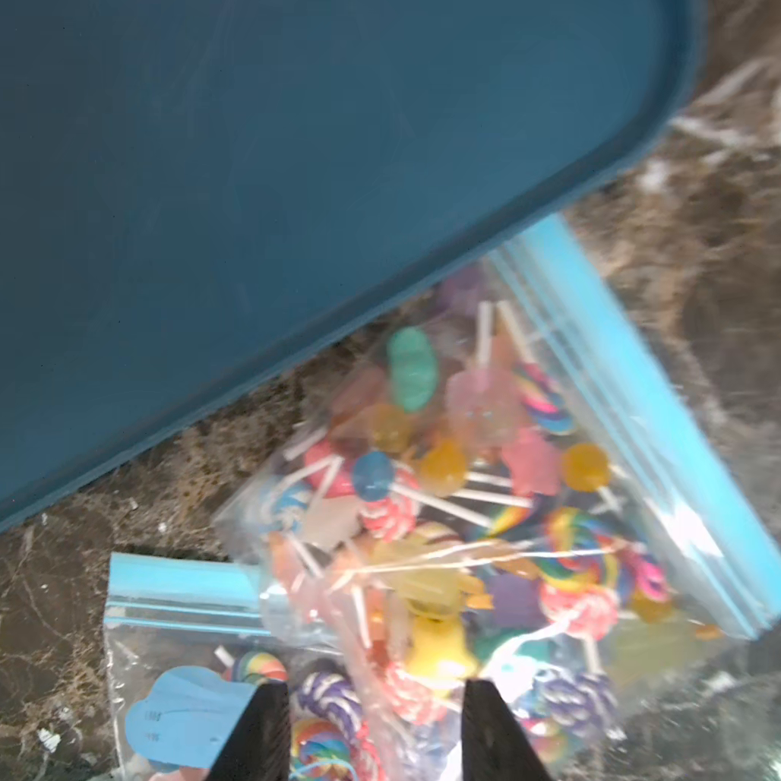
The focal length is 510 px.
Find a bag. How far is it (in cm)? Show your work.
Location: (504, 523)
Edge pixels: (368, 357), (618, 716)
Span in the image = sqrt((618 - 368)^2 + (716 - 357)^2) = 437 px
Real span ≈ 15.0 cm
Distance from the camera = focal length * real span / span in the image = 510 * 15.0 / 437 = 17.5 cm
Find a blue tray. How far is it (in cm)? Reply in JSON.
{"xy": [27, 203], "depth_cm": 16.6}
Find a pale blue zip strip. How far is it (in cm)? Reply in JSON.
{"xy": [646, 406], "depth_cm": 16.9}
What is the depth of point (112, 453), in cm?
17.4
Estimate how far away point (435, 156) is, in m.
0.156
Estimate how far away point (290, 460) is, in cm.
17.2
